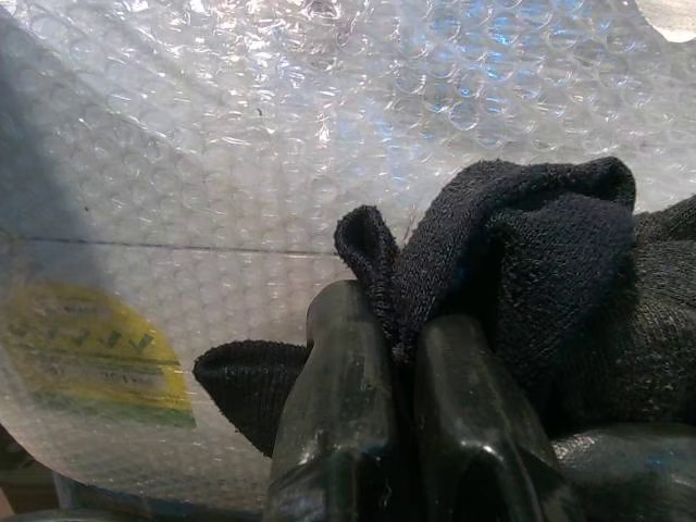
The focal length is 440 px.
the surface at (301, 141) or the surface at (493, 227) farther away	surface at (301, 141)
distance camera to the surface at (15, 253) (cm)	16.8
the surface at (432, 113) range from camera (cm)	13.6
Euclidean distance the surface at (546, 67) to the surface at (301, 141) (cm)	7.6
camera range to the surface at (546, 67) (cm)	12.9
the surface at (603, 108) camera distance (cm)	13.3
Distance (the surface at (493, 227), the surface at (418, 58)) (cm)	7.3
